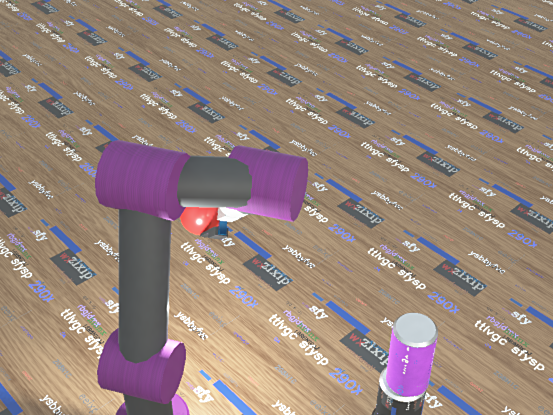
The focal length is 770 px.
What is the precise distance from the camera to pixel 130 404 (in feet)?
4.223

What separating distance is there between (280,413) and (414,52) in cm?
143.3

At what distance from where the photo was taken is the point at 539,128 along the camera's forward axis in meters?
2.123

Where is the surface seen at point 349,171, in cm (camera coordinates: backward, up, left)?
(-196.7, 9.2, -18.7)

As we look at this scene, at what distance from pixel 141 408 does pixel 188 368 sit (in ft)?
0.700

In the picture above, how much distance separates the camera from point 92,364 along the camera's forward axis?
149.9 cm

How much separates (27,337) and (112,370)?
0.393 metres

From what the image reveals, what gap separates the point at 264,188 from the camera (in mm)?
1138

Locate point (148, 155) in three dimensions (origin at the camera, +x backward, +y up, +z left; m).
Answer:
(-1.099, 0.073, 0.180)

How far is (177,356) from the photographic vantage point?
1.262 m

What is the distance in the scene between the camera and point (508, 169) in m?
1.975

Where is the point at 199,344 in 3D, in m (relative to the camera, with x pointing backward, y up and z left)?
(-1.534, -0.267, 0.150)

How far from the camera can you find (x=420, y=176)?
1951 millimetres

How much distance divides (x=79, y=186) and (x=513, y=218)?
1054 mm

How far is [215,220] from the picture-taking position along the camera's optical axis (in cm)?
140.7

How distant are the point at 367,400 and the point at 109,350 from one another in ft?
1.595

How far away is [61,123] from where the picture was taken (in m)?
2.133
